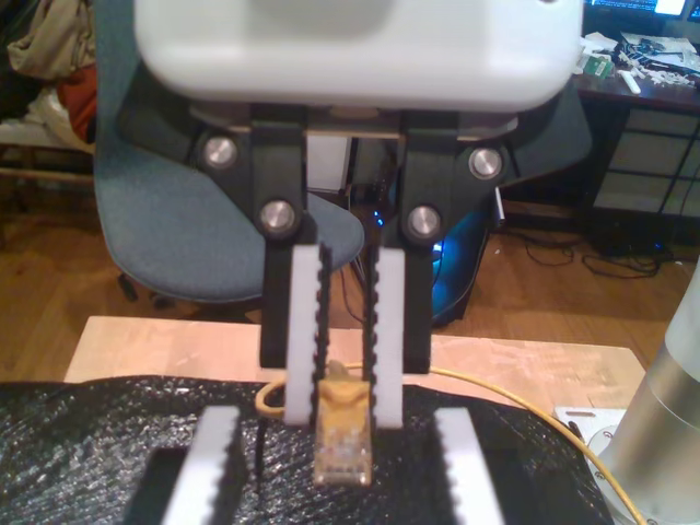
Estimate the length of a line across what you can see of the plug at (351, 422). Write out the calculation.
Actual span ≈ 1.1 cm
Endpoints: (317, 422), (370, 423)
Span in pixels = √((370 − 317)² + (423 − 422)²) = 53 px
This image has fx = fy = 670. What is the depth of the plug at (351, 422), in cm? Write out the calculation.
Distance = focal length × actual span ÷ span in pixels = 670 × 1.1 ÷ 53 = 13.9 cm
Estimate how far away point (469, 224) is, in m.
1.763
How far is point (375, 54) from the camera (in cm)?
14.0
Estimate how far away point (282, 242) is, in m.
0.160
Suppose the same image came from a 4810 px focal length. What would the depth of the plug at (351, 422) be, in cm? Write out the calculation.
Distance = focal length × actual span ÷ span in pixels = 4810 × 1.1 ÷ 53 = 99.8 cm
